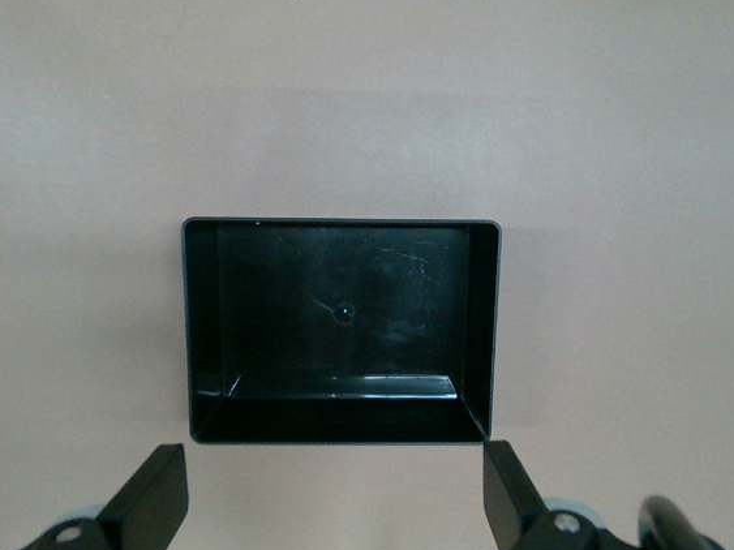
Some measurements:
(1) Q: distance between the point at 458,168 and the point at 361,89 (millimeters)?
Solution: 145 mm
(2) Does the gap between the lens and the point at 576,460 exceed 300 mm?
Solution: Yes
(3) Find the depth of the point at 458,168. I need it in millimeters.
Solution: 592 mm
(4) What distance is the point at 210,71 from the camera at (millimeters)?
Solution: 571 mm
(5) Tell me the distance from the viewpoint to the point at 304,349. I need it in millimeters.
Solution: 618 mm
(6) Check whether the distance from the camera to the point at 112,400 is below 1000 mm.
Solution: Yes
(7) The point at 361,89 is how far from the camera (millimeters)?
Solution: 576 mm
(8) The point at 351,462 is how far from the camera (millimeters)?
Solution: 655 mm
